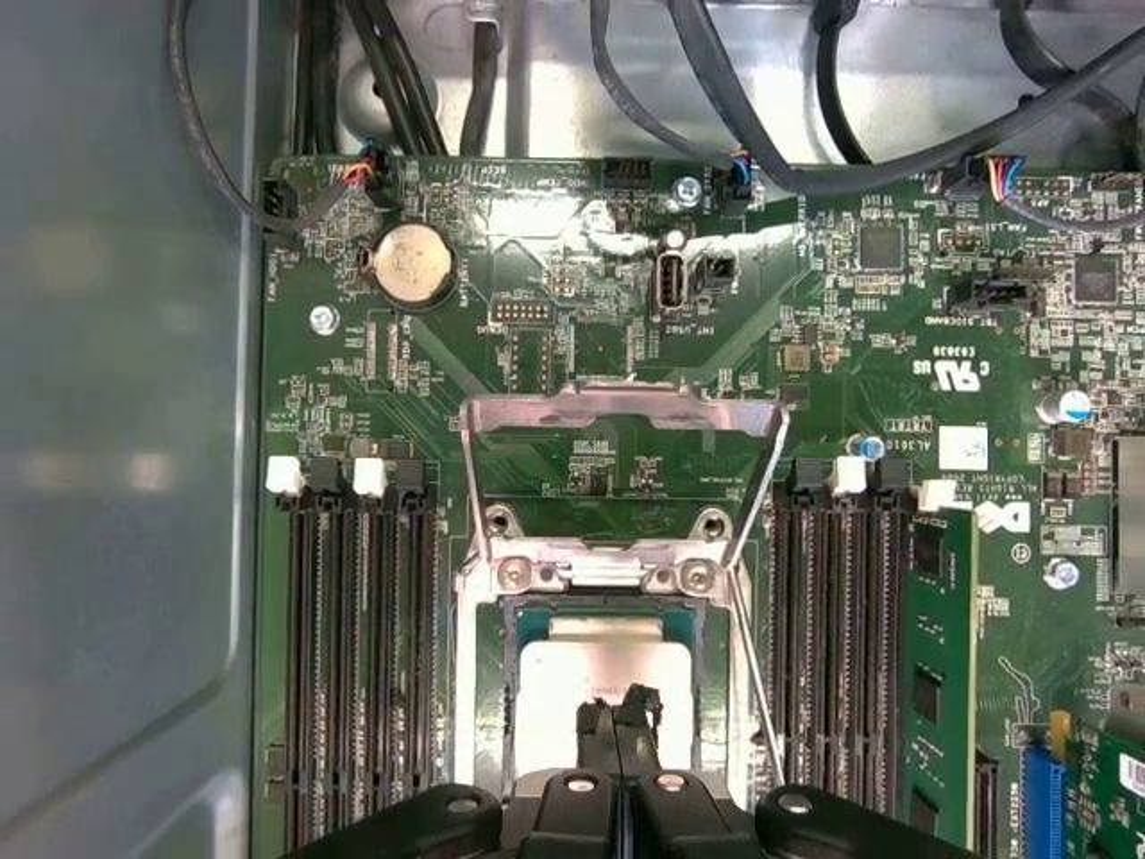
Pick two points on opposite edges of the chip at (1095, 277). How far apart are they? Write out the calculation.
True span ≈ 1.3 cm
Opposite edges: (1095, 255), (1095, 301)
Span in the image = 301 - 255 = 46 px
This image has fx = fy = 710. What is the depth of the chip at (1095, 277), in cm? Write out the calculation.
Distance from the camera = focal length * true span / span in the image = 710 * 1.3 / 46 = 20.1 cm
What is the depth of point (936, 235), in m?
0.188
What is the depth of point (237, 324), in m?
0.177
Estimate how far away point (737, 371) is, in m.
0.187
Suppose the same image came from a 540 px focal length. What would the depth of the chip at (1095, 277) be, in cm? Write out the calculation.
Distance from the camera = focal length * true span / span in the image = 540 * 1.3 / 46 = 15.3 cm
